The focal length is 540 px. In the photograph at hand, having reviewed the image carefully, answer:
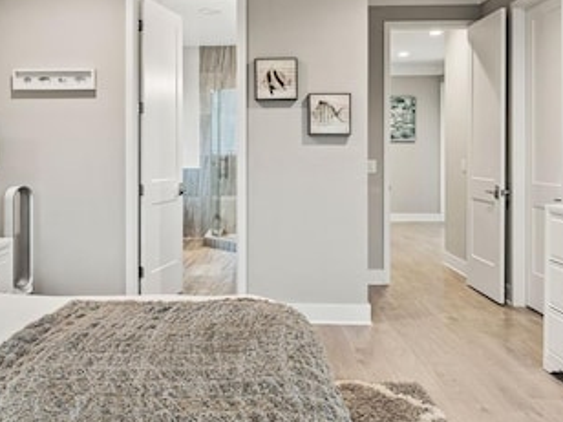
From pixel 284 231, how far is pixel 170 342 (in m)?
2.26

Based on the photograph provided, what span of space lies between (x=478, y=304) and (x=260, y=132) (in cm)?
226

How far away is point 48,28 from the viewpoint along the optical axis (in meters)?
3.60

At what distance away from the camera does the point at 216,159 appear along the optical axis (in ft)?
23.6

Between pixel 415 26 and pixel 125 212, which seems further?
pixel 415 26

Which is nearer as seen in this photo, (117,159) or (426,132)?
(117,159)

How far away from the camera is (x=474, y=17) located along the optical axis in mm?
4970

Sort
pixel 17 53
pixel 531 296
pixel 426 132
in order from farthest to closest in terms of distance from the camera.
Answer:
pixel 426 132, pixel 531 296, pixel 17 53

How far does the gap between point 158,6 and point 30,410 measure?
343cm

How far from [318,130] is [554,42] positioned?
1807 millimetres

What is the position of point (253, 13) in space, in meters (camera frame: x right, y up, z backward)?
(-0.21, 1.38, -3.65)

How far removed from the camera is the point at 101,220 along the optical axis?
3.73 metres

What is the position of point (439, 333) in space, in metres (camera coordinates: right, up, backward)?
(1.03, -0.80, -3.74)

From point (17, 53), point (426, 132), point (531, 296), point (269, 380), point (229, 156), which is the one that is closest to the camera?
point (269, 380)

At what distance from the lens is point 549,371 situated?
313cm

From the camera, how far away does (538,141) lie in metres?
4.15

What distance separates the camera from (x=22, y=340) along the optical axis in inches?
60.6

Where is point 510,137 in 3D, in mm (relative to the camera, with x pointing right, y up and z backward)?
(1773, 585, -4336)

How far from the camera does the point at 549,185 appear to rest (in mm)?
4019

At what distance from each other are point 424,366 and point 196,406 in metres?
2.25

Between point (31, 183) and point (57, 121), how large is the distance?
1.56 ft

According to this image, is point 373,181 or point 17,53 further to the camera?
point 373,181

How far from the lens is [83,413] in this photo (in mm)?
1107
